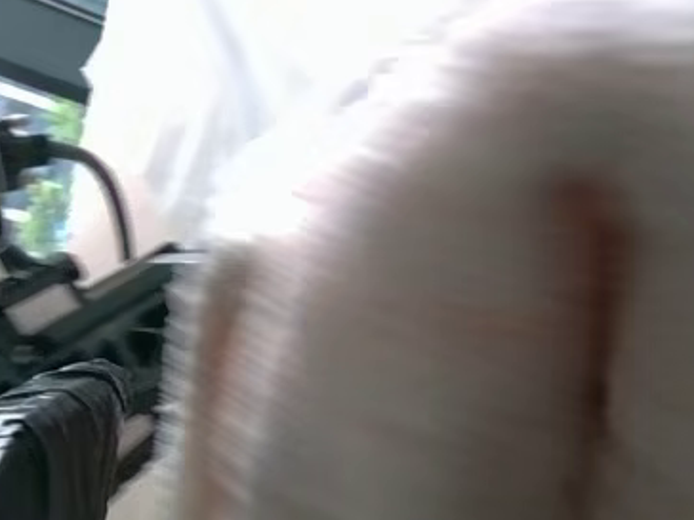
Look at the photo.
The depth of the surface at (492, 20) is 6.1 cm.
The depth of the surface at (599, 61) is 5.5 cm.
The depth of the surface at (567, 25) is 5.8 cm.
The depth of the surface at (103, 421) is 8.8 cm.
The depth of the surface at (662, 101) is 5.3 cm.
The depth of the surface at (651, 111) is 5.3 cm.
